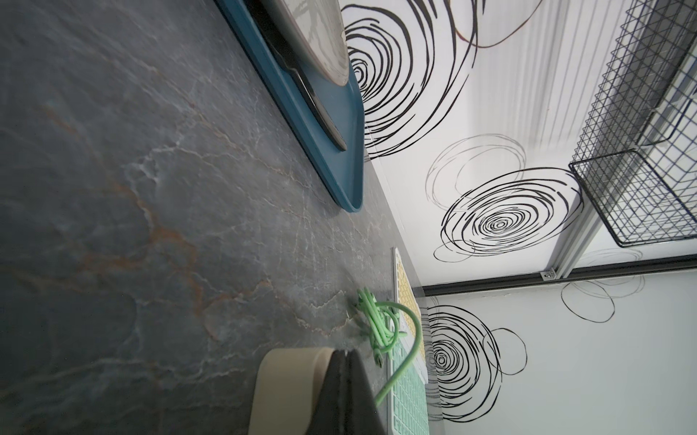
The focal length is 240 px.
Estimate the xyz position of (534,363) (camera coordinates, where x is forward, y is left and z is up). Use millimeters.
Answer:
(698, -543, -387)

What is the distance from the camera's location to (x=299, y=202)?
0.524 ft

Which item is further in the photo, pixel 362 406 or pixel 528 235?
pixel 528 235

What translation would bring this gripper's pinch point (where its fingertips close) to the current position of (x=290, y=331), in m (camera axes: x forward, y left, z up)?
(0.032, 0.029, -0.004)

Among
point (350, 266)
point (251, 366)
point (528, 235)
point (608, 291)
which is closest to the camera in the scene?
point (251, 366)

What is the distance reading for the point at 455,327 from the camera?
0.821 m

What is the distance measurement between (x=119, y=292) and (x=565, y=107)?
555 mm

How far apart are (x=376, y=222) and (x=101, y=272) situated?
321mm

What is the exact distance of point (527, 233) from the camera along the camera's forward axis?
2.108ft

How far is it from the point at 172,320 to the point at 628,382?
3.300 feet

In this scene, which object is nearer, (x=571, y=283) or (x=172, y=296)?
(x=172, y=296)

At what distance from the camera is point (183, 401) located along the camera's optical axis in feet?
0.240

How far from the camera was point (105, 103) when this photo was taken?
0.069 m

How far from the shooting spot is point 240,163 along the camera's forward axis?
0.116 meters

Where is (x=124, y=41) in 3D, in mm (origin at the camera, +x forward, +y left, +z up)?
(77, 70, 53)

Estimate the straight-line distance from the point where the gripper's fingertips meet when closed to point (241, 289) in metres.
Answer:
0.050

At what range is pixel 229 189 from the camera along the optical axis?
0.348 ft

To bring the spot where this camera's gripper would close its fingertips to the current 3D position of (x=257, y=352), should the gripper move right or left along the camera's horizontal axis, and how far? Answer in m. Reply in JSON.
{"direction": "left", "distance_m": 0.038}

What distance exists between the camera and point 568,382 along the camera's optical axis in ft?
2.142

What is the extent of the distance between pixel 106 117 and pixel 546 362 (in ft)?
3.211

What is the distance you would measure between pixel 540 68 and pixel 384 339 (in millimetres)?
413

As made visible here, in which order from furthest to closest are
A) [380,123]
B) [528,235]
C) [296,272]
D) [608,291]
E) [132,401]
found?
[608,291]
[528,235]
[380,123]
[296,272]
[132,401]

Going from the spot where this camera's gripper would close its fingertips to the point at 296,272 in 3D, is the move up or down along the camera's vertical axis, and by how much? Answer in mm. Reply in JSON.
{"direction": "up", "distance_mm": 22}

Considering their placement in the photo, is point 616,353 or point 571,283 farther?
point 571,283

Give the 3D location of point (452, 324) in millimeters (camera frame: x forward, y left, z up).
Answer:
(827, -363, -335)

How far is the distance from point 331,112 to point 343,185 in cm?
7.2

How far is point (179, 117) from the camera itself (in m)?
0.090
